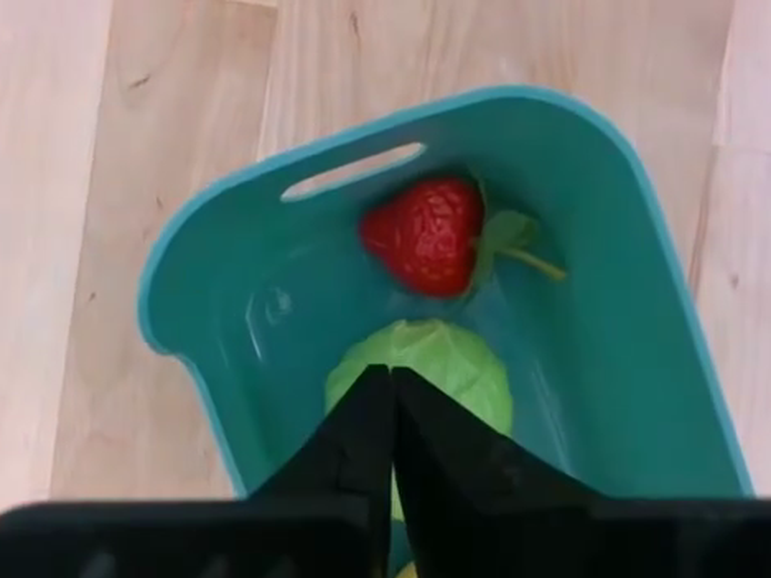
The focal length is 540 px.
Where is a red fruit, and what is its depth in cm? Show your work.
Location: (419, 231)
Opposite edges: (362, 221), (475, 242)
Span in pixels = sqrt((475 - 362)^2 + (242 - 221)^2) = 115 px
True span: about 3.1 cm
Distance = focal length * true span / span in pixels = 540 * 3.1 / 115 = 14.6 cm
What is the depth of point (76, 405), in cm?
15.7
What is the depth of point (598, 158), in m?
0.106
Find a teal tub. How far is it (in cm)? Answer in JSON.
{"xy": [266, 290], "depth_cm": 15.3}
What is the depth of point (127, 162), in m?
0.156
